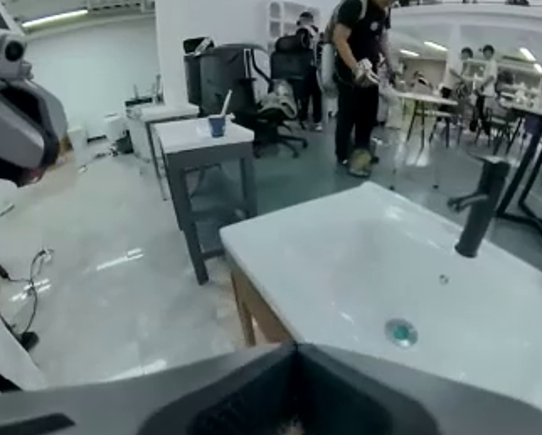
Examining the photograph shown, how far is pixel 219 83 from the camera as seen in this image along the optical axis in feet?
7.490

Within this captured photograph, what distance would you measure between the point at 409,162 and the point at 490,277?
7.402ft

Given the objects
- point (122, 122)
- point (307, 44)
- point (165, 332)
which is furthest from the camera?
point (122, 122)

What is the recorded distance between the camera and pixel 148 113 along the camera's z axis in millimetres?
2067

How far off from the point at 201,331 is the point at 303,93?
2.156 m

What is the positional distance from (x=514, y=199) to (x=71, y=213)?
12.576 ft

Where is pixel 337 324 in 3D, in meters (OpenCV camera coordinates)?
(0.081, 0.134, 0.295)

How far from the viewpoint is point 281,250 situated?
16.88 inches

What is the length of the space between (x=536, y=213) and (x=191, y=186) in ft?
7.845

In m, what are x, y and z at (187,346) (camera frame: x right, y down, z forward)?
(-0.382, 0.574, 1.057)

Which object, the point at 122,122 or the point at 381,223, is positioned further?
the point at 122,122

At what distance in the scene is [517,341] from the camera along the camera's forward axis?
0.771 ft

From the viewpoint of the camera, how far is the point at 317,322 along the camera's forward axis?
0.976 feet

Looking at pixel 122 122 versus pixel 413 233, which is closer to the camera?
pixel 413 233

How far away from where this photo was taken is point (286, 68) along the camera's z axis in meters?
2.272

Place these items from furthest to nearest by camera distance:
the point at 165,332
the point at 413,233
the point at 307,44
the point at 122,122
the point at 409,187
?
the point at 122,122 > the point at 307,44 > the point at 409,187 > the point at 165,332 > the point at 413,233

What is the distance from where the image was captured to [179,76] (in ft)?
8.382

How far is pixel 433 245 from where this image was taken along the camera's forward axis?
0.412 m

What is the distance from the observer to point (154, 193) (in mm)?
2418

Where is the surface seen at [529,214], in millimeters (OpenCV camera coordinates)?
(1789, -19, 1251)

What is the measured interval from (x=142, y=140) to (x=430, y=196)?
287.0cm

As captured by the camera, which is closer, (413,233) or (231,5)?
(413,233)

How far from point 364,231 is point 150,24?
5.504m
